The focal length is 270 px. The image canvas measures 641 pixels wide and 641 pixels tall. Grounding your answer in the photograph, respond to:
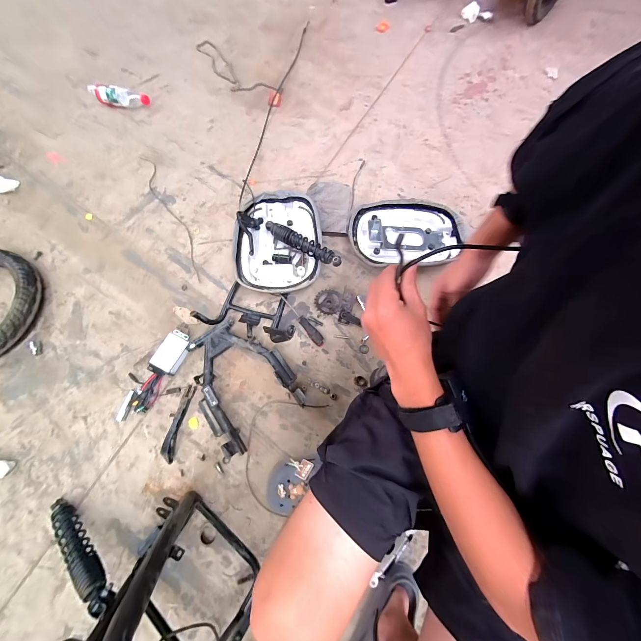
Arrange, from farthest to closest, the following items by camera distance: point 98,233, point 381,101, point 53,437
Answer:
point 381,101 > point 98,233 > point 53,437

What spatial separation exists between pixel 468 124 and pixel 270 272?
1.024 meters

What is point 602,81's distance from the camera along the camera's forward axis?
242 mm

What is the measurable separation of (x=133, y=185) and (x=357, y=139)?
32.71 inches

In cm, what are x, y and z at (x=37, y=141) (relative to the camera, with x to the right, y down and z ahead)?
(-105.0, -66.5, 101.9)

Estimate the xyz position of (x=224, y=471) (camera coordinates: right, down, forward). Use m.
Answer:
(-0.248, 0.391, 0.711)

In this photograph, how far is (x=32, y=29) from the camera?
1.249 metres

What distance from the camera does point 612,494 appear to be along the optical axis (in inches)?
7.72

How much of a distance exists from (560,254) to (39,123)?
5.507ft

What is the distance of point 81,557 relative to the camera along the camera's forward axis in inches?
22.96

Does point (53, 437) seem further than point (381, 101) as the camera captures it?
No

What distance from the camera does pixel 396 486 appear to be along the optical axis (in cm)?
32.6

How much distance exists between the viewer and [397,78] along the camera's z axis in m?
1.161

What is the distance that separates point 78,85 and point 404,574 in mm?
2033

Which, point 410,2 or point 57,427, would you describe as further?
point 410,2

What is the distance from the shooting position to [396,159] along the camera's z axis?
102.4 centimetres

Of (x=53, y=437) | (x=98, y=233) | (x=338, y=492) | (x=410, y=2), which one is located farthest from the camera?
(x=410, y=2)

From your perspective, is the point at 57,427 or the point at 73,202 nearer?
the point at 57,427

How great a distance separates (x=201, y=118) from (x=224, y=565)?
148.5 cm

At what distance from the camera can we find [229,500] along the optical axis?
2.291 ft

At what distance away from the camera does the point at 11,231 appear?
916mm

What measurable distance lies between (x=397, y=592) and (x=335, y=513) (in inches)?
19.36

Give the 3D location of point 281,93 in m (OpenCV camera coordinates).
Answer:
(-0.159, -0.927, 1.121)
